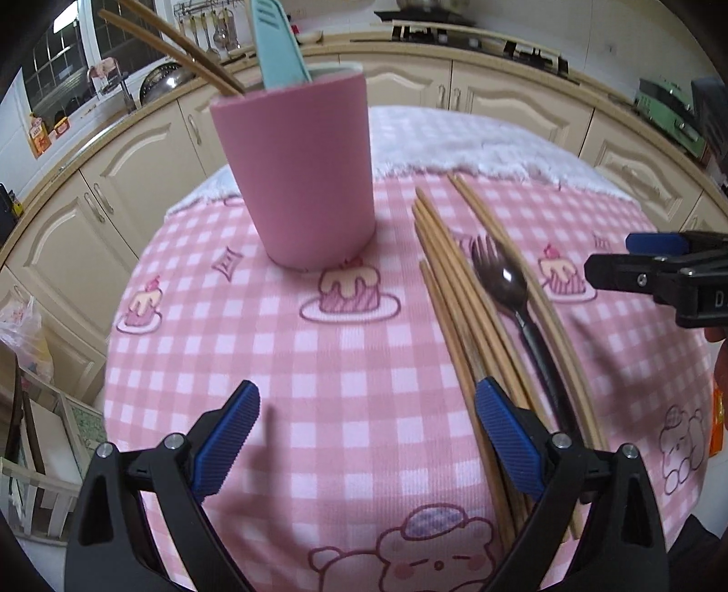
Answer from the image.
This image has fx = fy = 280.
Query: For the point at (580, 262) and the point at (203, 169), whose distance to the camera is larger? Reply in plain English.
Result: Looks like the point at (203, 169).
Query: what is distance of the point at (281, 253) to the camera
Reply in plain English.
Result: It's about 6.5 inches away.
Query: i need the depth for the point at (426, 328)
Reply in plain English.
Result: 5.7 inches or so.
Query: Which of the point at (238, 401) and the point at (524, 312) is at the front, depth-wise? Reply in plain English.
Result: The point at (238, 401) is nearer.
Query: Depth to the point at (451, 240), please. Reply in plain English.
Result: The depth is 7.0 inches.
